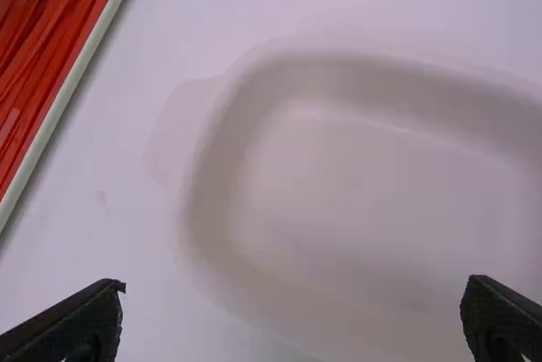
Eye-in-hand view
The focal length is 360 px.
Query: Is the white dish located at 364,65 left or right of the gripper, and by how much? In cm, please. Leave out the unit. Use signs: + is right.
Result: 3.7
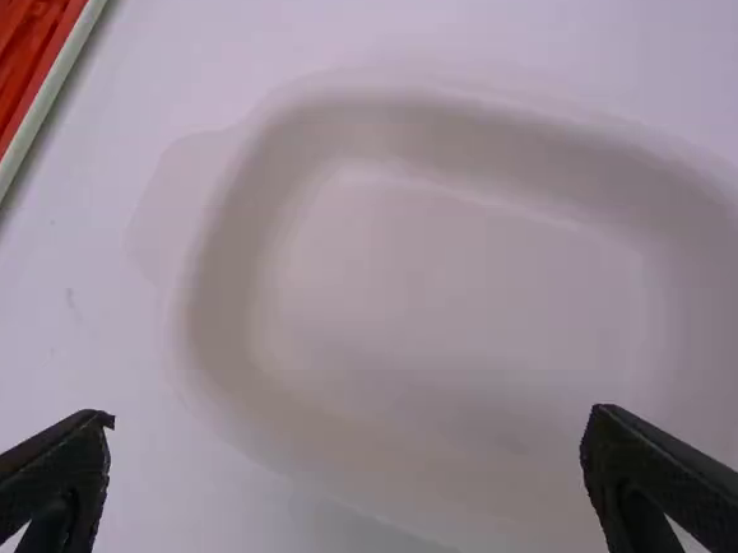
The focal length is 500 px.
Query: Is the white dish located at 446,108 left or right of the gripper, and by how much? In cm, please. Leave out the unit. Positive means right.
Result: 3.7
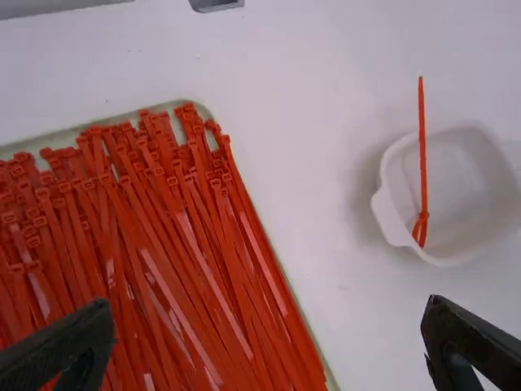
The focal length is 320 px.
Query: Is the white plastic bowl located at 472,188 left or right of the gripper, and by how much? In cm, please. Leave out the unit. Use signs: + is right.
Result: 26.3
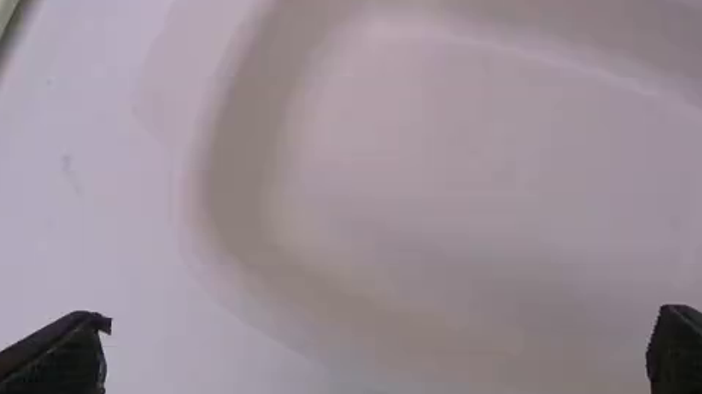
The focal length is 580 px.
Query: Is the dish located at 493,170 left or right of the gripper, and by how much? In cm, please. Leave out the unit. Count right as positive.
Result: 4.0
